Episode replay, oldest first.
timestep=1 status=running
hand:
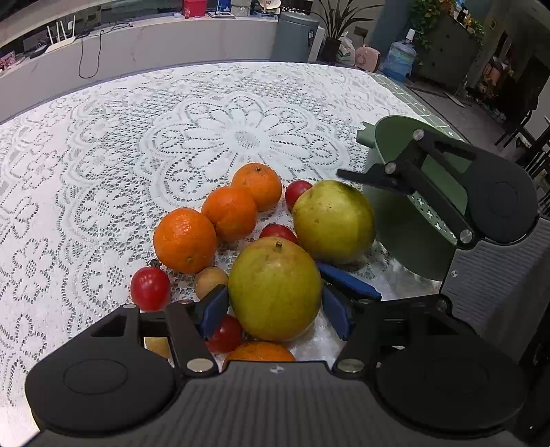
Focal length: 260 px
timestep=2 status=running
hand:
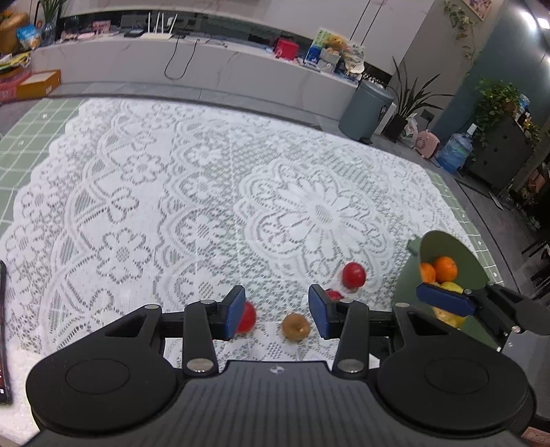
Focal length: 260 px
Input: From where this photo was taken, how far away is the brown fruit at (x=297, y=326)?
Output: 23.4cm
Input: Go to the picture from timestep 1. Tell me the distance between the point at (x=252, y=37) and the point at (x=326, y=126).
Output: 151.3cm
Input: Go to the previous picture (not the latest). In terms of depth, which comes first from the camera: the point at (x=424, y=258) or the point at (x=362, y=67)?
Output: the point at (x=424, y=258)
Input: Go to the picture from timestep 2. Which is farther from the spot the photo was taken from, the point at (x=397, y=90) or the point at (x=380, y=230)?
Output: the point at (x=397, y=90)
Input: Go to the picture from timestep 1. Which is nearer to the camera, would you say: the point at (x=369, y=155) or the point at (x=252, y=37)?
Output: the point at (x=369, y=155)
